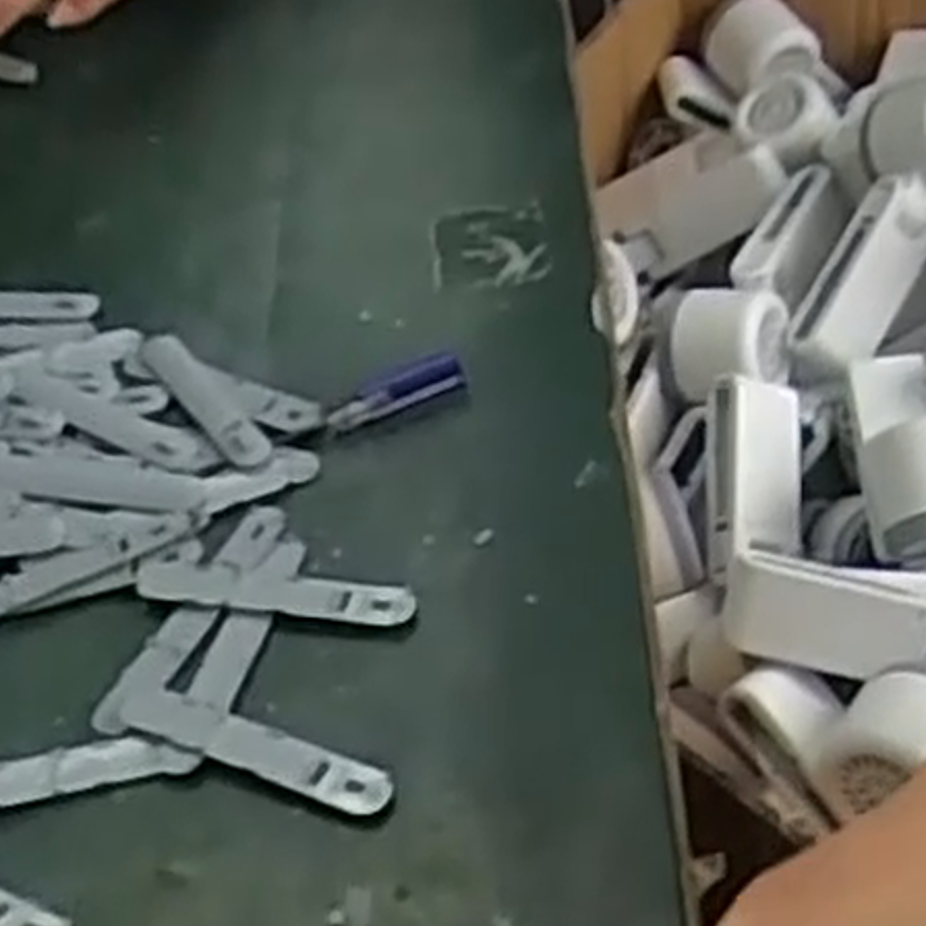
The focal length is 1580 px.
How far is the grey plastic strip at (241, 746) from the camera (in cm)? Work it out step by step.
Edges: (124, 699), (391, 802)
Real span ≈ 8.8 cm
Span in pixels = √((391 − 124)² + (802 − 699)²) = 286 px
Depth = focal length × real span / span in pixels = 1580 × 8.8 / 286 = 48.6 cm
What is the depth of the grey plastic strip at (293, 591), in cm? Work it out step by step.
Edges: (136, 576), (417, 612)
Real span ≈ 9.7 cm
Span in pixels = √((417 − 136)² + (612 − 576)²) = 283 px
Depth = focal length × real span / span in pixels = 1580 × 9.7 / 283 = 54.2 cm
